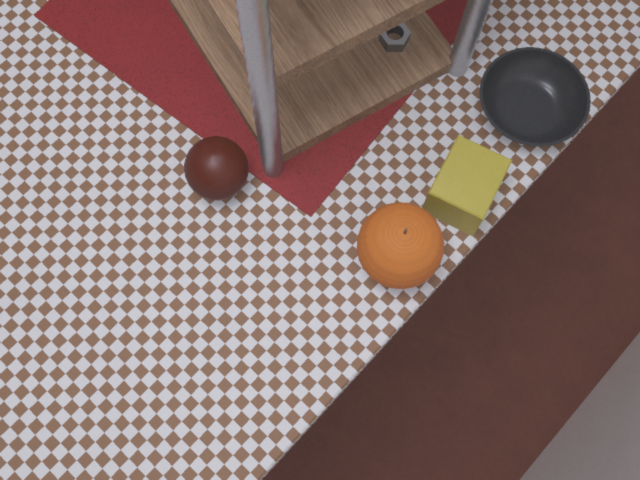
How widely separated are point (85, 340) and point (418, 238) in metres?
0.298

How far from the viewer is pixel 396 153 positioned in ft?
2.314

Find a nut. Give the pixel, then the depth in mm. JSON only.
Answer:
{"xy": [395, 44], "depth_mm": 703}

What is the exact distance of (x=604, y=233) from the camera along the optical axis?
4.841 feet

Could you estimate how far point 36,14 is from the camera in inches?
29.34

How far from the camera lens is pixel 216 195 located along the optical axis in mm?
652

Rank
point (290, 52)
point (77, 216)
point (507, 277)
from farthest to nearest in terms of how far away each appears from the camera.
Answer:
point (507, 277), point (77, 216), point (290, 52)

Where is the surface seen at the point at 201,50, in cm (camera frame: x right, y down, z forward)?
(-11.4, -18.2, 72.2)

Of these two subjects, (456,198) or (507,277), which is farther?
(507,277)

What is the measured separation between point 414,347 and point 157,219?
820 mm

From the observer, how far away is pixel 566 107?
0.711 meters

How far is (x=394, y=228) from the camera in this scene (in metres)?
0.611

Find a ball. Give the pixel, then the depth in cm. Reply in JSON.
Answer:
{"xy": [216, 168], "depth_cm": 63.8}

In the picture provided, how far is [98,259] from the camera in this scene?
0.672 m

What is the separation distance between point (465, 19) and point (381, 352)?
0.854 meters

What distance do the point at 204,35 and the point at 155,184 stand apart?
0.499 ft

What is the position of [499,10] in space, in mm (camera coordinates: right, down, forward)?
(179, -229, 754)

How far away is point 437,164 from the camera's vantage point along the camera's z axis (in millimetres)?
702

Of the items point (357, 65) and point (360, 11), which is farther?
point (357, 65)
